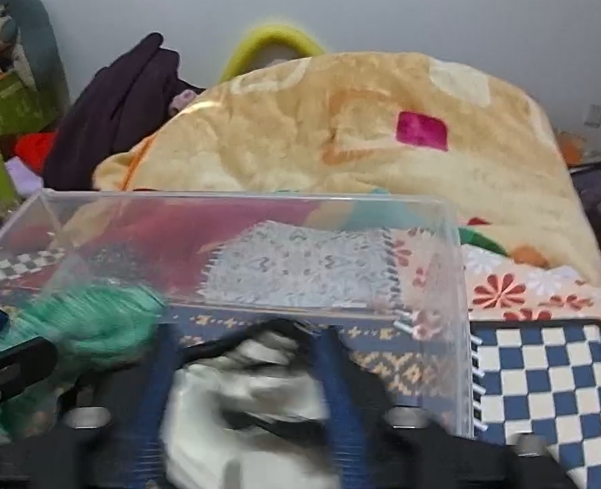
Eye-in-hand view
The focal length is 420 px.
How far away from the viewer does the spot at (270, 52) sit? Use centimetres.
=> 139.3 cm
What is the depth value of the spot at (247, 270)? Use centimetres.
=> 24.9 cm
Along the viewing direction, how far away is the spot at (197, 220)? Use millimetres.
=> 232 mm
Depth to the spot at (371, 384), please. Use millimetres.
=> 96 mm
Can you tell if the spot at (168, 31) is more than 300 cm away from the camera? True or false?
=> false
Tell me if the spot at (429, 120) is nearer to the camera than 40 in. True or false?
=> true
